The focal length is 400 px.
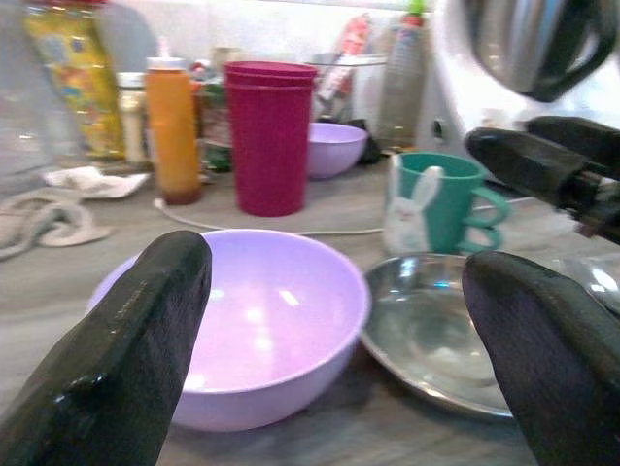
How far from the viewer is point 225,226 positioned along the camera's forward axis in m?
0.44

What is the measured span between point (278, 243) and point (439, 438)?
0.15 m

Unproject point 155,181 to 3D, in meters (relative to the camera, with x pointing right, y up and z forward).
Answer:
(-0.211, 0.070, 0.540)

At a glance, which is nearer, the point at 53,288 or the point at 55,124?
the point at 53,288

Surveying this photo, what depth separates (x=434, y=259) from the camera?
12.75 inches

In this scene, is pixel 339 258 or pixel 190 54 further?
pixel 190 54

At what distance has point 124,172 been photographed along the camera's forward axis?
0.56 meters

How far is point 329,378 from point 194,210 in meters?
0.33

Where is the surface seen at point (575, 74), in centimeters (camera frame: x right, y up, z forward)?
(36.2, 21.6, 52.8)

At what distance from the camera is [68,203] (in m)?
0.40

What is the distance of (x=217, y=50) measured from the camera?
25.61 inches

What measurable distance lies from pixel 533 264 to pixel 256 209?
1.278 feet

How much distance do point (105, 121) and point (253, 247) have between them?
0.43 meters

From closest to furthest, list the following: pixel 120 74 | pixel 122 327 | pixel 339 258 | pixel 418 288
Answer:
pixel 122 327 → pixel 339 258 → pixel 418 288 → pixel 120 74

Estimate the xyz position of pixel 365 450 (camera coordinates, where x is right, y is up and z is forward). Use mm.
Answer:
(29, -114, 205)

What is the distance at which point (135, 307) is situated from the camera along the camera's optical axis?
2.56 inches

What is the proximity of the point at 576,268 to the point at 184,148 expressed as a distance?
43.0 centimetres

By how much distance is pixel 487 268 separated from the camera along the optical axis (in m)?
0.09

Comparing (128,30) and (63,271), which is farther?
(128,30)

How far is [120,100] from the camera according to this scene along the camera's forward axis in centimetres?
56.7

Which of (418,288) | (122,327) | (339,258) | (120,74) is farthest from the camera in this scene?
(120,74)

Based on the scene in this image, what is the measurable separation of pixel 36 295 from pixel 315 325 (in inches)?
9.10

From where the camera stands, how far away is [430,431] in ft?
0.71
